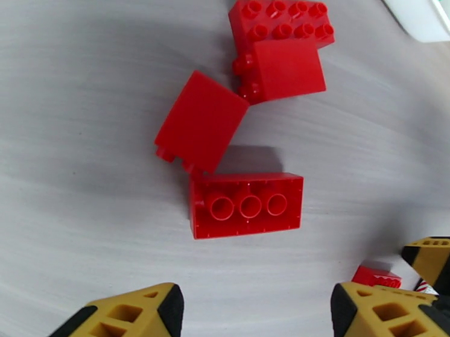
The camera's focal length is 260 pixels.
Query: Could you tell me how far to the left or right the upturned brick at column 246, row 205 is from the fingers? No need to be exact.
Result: Around 3 mm to the left.
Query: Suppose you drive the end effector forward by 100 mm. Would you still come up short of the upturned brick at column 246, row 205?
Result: no
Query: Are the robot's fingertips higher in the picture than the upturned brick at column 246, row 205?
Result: No.
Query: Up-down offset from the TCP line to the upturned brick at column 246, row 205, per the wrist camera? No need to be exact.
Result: Approximately 8 mm up.
